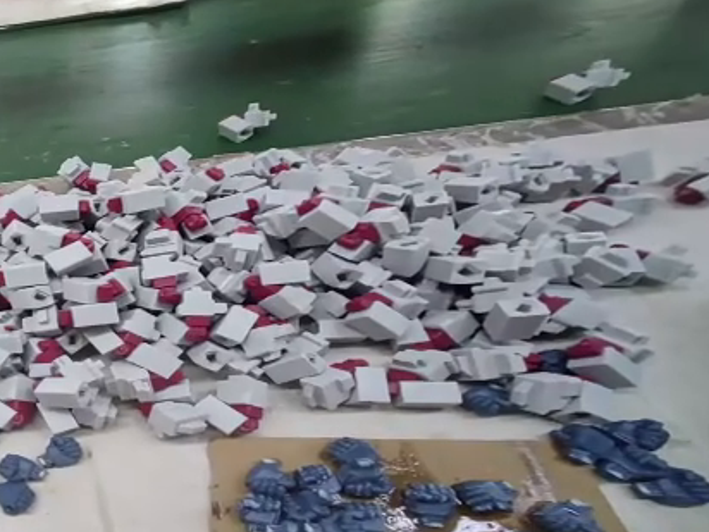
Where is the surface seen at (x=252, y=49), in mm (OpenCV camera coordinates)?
(-122, -370, 842)

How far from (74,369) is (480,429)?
0.20 meters

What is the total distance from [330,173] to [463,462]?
0.23 metres

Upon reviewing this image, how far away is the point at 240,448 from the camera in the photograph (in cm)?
28.4

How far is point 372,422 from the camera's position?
325mm

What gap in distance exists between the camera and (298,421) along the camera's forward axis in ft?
1.01

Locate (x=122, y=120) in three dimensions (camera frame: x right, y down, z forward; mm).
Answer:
(-269, -274, 770)

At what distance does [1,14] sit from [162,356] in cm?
68.5

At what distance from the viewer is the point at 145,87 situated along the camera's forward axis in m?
0.77

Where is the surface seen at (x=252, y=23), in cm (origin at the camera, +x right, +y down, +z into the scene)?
(-12.0, -40.0, 82.1)

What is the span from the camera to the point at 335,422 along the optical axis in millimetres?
316

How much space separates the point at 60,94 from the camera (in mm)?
702

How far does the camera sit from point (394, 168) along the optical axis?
0.43 m

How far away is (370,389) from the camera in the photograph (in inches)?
12.63

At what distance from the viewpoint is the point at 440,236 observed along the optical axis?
37.9cm
